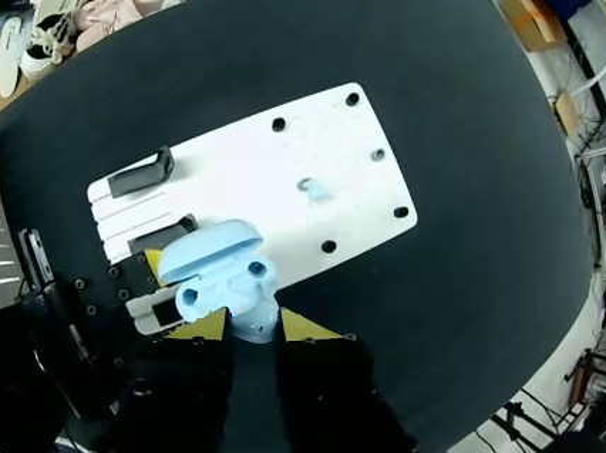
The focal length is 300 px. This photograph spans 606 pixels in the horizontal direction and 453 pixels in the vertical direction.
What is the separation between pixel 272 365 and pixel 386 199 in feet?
0.649

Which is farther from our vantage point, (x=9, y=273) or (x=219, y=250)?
(x=9, y=273)

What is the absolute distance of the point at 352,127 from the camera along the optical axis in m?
0.281

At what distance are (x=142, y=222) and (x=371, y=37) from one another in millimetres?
324

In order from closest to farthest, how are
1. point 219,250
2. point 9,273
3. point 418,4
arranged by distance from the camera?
point 219,250 < point 9,273 < point 418,4

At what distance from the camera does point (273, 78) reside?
0.277 m

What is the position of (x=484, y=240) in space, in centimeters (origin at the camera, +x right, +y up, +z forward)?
(22.4, -2.2, 32.1)

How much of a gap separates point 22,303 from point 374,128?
1.040 ft

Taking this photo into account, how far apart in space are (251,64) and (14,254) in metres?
0.349

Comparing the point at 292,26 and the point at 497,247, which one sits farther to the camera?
the point at 497,247

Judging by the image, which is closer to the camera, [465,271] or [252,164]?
[252,164]

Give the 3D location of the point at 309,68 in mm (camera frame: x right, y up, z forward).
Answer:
(11, 164, 283)

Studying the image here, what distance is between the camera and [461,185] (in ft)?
1.027

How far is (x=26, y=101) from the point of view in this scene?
0.226 meters

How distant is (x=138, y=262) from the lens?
125 millimetres

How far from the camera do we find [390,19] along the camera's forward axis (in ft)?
0.991

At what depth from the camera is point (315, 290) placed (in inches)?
11.15

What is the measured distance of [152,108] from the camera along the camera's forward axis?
10.11 inches

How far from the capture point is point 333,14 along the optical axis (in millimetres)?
289

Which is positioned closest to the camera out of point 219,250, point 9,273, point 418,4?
point 219,250

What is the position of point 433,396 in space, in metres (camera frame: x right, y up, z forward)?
(0.174, -0.220, 0.315)

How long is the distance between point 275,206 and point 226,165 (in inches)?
2.28

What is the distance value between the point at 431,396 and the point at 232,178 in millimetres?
356
